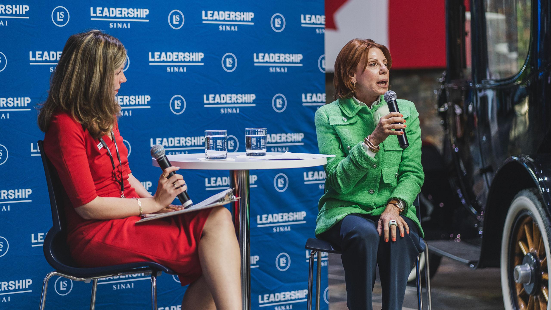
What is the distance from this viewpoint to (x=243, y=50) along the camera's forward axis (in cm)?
629

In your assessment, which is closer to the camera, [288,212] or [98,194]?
[98,194]

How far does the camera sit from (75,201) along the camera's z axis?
149 inches

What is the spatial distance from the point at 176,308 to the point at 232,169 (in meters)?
2.40

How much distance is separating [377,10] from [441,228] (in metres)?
7.17

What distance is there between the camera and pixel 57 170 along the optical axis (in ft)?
12.6

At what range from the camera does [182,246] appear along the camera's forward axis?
386 centimetres

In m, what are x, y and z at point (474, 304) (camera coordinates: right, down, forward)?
(1.16, 0.87, 6.56)

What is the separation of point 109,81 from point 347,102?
4.15ft

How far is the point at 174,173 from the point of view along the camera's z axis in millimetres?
3969

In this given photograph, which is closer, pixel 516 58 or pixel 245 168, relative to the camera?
pixel 245 168

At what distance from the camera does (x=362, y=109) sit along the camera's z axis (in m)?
4.80

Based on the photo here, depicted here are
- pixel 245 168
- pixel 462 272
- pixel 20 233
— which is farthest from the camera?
pixel 462 272

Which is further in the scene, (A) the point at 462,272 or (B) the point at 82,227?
(A) the point at 462,272

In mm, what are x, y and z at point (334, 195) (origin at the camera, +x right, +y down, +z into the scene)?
(248, 171, 4703)

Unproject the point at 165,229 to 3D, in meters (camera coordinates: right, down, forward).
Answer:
(-0.38, 0.26, 3.89)

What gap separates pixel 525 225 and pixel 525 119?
0.76 m

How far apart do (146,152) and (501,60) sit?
198cm

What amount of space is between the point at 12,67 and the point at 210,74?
1.16 metres

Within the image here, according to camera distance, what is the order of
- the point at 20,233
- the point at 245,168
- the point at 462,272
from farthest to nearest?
the point at 462,272, the point at 20,233, the point at 245,168

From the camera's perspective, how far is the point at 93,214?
12.6 feet

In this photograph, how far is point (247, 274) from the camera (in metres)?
4.35

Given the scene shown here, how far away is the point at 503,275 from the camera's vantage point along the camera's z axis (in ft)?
17.8
